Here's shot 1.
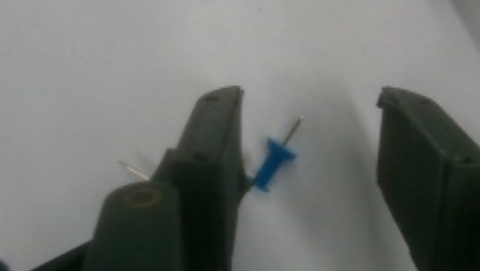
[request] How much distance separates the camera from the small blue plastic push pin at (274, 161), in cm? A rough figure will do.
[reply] 12 cm
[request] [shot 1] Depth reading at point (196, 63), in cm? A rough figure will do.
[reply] 13 cm
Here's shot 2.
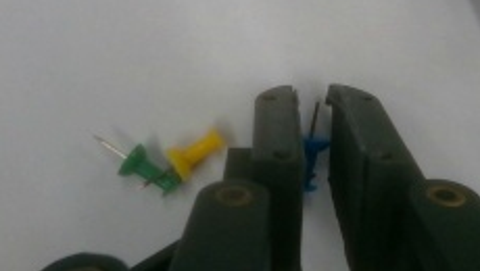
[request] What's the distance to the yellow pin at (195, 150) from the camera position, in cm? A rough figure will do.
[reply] 12 cm
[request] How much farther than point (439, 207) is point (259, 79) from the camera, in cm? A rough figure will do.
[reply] 5 cm
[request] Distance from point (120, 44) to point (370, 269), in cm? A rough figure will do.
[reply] 8 cm
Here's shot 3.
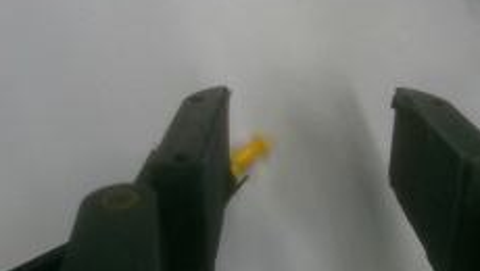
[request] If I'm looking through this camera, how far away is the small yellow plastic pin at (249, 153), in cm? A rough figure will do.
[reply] 13 cm
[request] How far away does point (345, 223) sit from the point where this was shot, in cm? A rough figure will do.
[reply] 13 cm
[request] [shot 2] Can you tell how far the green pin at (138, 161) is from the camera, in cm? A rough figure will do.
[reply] 12 cm
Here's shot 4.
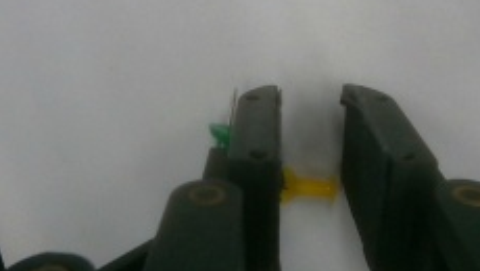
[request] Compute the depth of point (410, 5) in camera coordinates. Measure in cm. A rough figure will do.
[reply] 11 cm
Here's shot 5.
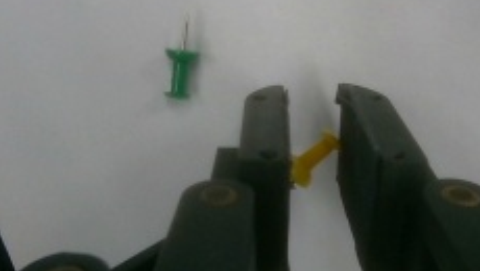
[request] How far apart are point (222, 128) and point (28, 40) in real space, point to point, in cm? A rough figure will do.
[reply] 6 cm
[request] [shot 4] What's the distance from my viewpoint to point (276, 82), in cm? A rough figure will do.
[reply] 11 cm
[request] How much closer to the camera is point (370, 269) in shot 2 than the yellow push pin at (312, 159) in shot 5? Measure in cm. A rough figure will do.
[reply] 5 cm
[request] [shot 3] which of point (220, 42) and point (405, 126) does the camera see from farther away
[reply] point (220, 42)
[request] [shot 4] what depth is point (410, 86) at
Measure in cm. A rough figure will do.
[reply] 11 cm
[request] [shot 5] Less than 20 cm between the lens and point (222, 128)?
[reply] yes
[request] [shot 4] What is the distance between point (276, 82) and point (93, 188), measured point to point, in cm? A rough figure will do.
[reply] 6 cm
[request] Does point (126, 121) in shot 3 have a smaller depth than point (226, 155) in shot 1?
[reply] no
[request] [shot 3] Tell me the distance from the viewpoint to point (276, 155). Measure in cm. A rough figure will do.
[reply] 13 cm
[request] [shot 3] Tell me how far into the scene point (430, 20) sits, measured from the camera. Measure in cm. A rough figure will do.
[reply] 12 cm
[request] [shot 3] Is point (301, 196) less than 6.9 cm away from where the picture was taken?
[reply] no
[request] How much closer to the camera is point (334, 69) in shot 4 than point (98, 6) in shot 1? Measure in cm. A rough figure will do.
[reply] 2 cm
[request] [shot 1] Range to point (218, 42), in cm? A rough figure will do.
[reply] 13 cm
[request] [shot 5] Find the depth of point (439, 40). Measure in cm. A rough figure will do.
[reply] 12 cm
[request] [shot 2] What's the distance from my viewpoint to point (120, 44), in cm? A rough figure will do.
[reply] 12 cm
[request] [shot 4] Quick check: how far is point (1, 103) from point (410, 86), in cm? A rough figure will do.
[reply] 11 cm
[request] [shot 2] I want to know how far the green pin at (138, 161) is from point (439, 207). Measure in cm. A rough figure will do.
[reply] 8 cm
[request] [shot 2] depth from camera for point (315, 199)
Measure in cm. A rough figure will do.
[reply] 12 cm
